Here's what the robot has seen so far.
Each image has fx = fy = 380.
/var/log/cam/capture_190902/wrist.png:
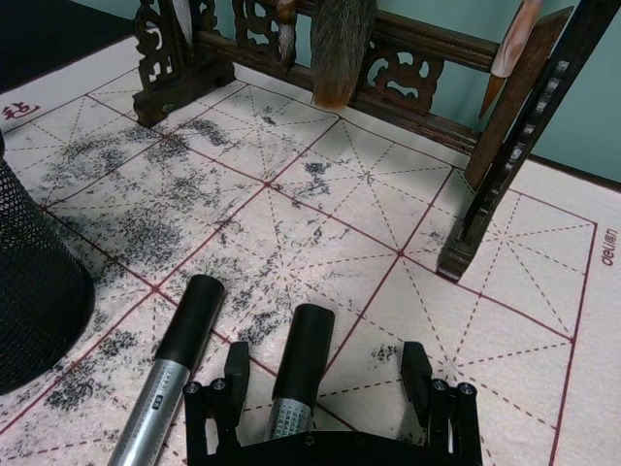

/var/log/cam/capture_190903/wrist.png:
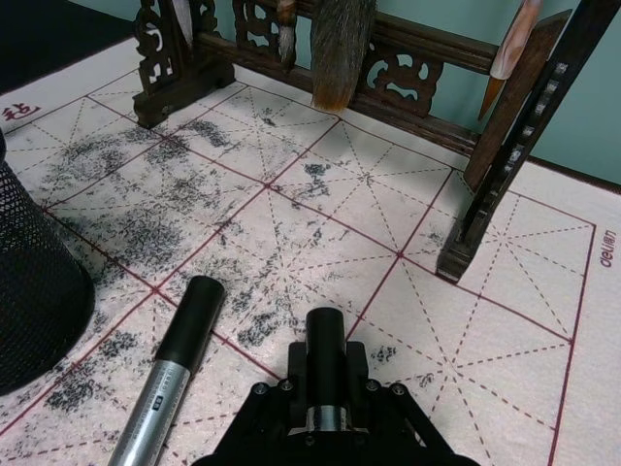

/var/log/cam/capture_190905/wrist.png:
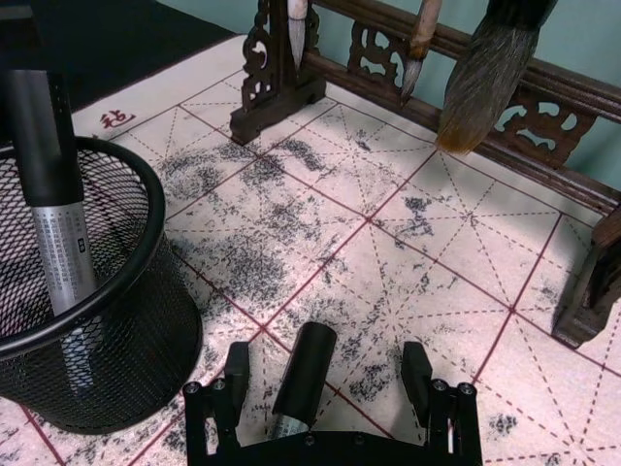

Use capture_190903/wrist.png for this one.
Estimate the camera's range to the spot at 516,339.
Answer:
About 195 mm.
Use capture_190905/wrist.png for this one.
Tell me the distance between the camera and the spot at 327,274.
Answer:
About 224 mm.
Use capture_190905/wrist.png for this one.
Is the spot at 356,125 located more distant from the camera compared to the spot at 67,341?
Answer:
Yes.
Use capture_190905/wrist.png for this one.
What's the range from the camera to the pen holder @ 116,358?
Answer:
About 132 mm.
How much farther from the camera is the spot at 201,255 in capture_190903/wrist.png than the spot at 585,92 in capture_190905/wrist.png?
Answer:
47 mm.
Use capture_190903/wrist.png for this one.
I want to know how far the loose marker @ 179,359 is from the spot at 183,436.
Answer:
About 32 mm.
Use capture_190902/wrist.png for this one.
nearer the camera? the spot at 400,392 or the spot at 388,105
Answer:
The spot at 400,392.
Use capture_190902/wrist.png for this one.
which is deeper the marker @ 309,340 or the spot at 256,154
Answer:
The spot at 256,154.
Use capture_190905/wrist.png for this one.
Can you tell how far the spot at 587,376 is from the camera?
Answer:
About 192 mm.
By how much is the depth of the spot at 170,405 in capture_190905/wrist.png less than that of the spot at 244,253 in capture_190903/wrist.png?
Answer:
47 mm.
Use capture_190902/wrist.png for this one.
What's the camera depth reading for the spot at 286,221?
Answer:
About 240 mm.
